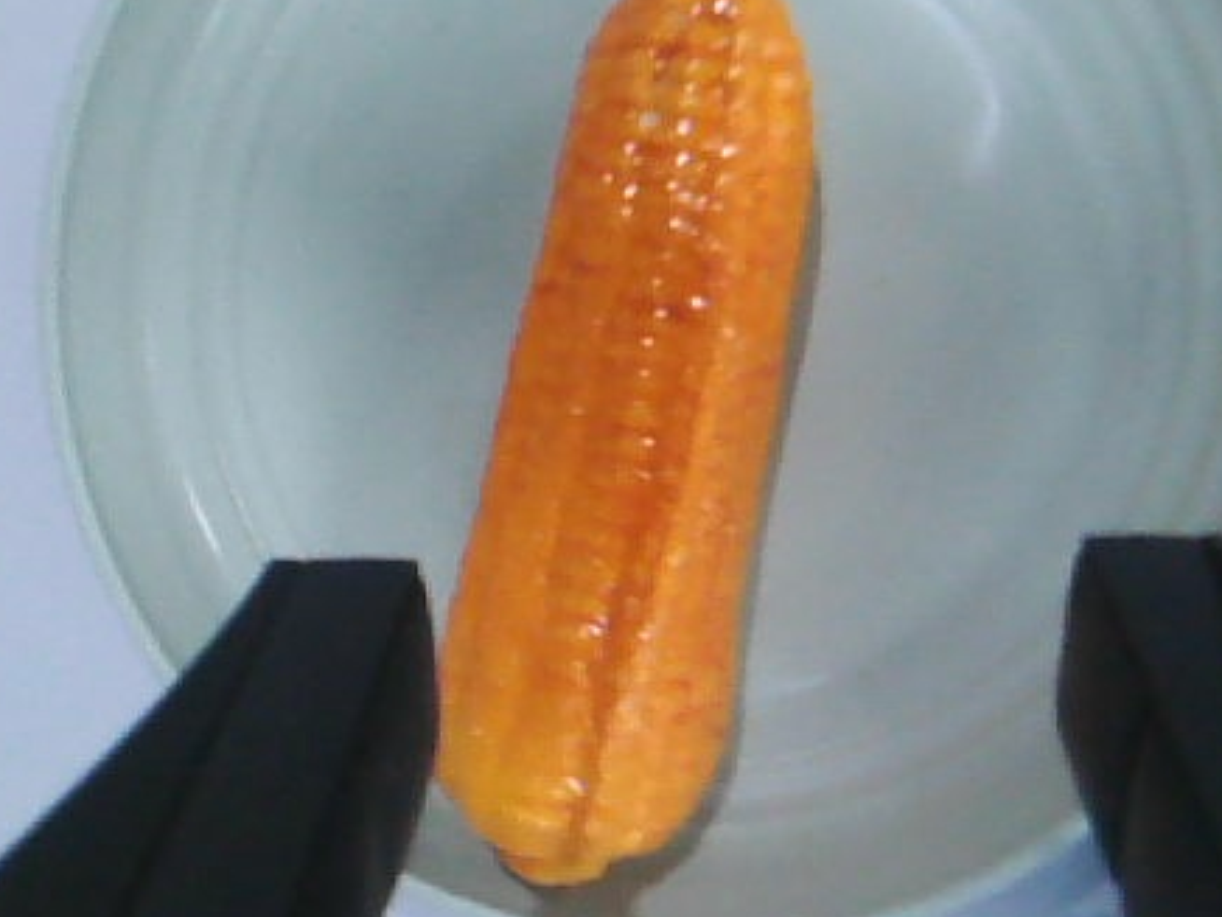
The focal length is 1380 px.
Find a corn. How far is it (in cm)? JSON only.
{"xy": [643, 447], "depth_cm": 18.9}
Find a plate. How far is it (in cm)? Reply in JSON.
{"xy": [1032, 194], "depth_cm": 21.9}
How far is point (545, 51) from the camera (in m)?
0.233
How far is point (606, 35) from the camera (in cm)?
20.2
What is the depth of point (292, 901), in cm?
7.4
